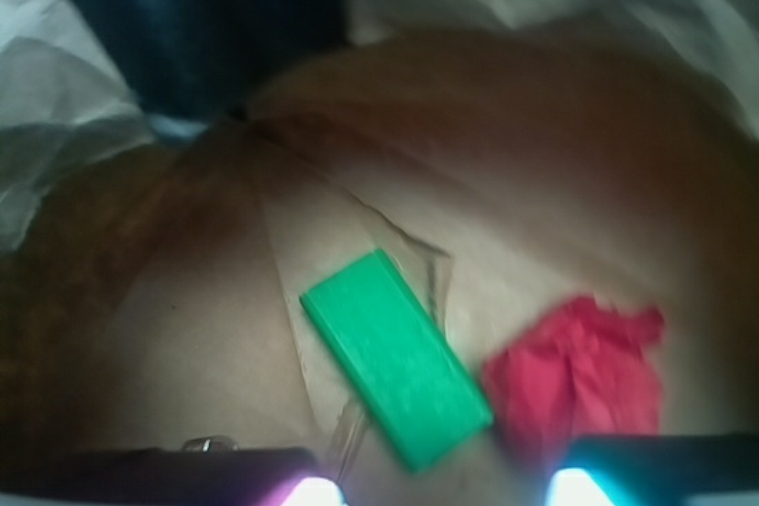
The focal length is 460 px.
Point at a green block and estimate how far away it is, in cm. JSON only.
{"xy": [397, 357], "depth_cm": 13.8}
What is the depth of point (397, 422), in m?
0.14
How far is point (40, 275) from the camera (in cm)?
12.4
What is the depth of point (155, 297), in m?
0.14
